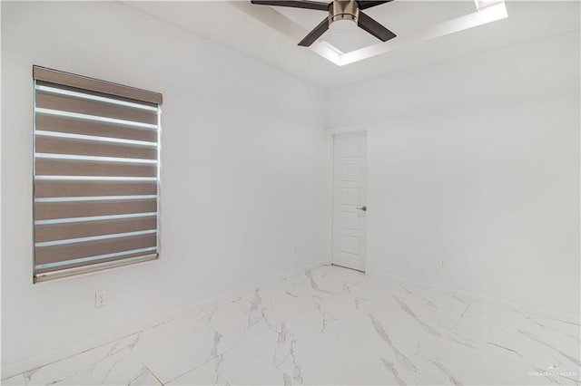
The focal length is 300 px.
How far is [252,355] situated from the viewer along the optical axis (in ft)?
7.52

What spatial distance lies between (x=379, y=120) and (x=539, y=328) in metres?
2.87

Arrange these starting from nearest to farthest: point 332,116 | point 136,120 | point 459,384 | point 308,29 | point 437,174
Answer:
point 459,384, point 136,120, point 308,29, point 437,174, point 332,116

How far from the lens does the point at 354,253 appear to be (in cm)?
455

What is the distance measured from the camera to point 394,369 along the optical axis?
2133mm

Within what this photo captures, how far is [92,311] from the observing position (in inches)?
93.3

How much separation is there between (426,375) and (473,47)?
3.23 metres

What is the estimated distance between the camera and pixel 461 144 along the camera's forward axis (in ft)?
11.5

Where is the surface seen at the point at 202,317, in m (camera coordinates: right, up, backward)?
(-0.85, -1.21, -2.89)

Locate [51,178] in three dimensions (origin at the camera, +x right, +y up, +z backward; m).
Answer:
(-1.72, 0.11, -2.15)

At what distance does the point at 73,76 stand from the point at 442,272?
418 cm

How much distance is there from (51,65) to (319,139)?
331 cm

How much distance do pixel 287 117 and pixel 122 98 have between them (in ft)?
6.96

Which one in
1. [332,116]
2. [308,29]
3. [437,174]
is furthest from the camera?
[332,116]

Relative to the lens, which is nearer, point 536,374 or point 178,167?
point 536,374

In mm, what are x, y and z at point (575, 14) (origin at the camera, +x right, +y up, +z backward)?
(2494, 1571, -2619)

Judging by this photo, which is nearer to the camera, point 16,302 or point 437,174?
point 16,302

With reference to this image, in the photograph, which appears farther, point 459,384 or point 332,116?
point 332,116

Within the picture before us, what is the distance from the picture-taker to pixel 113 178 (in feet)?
8.07

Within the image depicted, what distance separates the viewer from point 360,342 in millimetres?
2477

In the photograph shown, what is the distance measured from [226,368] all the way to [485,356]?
1958 millimetres

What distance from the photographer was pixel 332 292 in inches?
142

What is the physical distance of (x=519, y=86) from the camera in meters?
3.13
